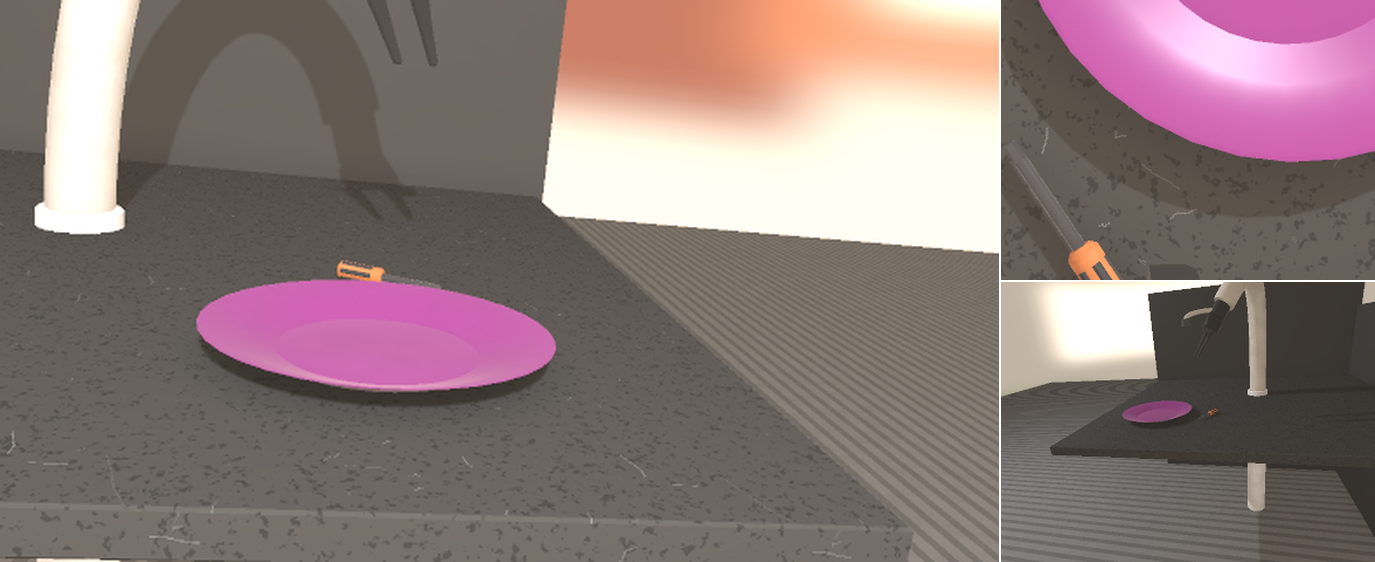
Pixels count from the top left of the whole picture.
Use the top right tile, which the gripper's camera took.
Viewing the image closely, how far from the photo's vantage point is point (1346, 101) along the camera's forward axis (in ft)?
1.013

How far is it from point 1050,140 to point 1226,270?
0.110 meters

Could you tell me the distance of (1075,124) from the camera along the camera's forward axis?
0.307 meters

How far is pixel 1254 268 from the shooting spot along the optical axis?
320mm

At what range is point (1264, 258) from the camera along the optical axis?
32.0 cm

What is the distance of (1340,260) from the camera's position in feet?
1.066

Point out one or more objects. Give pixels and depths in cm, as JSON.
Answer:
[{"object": "screwdriver", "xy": [1085, 256], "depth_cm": 29.1}]

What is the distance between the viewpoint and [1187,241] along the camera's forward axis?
1.034 ft

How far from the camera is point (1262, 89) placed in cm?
30.7

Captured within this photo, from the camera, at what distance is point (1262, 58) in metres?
0.311

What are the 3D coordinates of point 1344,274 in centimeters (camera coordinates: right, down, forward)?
(7.7, 6.7, 32.5)

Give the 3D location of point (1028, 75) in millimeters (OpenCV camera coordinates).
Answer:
(-79, -32, 303)
